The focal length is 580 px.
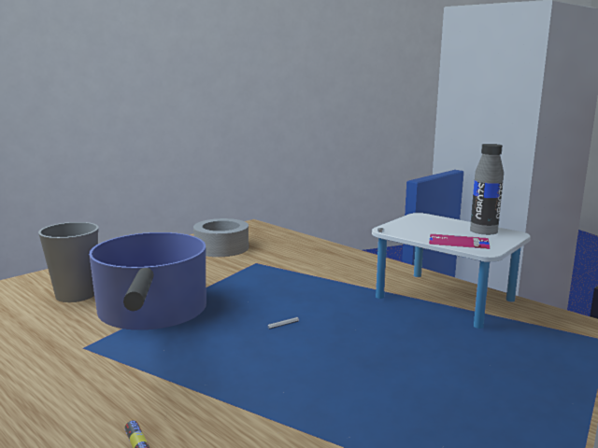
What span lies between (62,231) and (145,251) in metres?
0.14

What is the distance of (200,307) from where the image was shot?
876 millimetres

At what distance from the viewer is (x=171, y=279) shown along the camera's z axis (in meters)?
0.82

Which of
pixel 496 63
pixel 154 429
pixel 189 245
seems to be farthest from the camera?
pixel 496 63

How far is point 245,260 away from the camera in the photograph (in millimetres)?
1109

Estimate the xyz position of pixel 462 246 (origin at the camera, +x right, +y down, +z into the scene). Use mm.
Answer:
(236, 33, 835)

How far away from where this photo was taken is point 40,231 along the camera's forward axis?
0.90 metres

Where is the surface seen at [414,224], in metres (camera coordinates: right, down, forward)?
(0.189, 0.001, 0.949)

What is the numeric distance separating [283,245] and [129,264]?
35.1 centimetres

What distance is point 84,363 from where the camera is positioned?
0.73 m

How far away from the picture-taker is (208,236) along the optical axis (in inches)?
44.12

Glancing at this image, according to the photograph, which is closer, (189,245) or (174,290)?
(174,290)

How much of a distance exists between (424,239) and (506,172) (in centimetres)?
132.2

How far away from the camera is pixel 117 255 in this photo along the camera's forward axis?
3.055 feet

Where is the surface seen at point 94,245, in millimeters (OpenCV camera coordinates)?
(-322, 33, 914)

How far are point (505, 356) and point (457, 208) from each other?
1.49 m

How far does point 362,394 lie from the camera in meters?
0.67

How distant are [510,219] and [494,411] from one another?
1557 mm

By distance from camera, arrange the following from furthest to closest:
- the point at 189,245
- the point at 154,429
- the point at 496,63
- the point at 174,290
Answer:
the point at 496,63 > the point at 189,245 > the point at 174,290 > the point at 154,429

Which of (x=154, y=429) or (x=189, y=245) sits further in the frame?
(x=189, y=245)

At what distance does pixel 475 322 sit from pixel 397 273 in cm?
23.4

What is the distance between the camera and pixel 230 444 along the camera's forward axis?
0.58 m

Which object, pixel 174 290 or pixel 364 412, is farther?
pixel 174 290
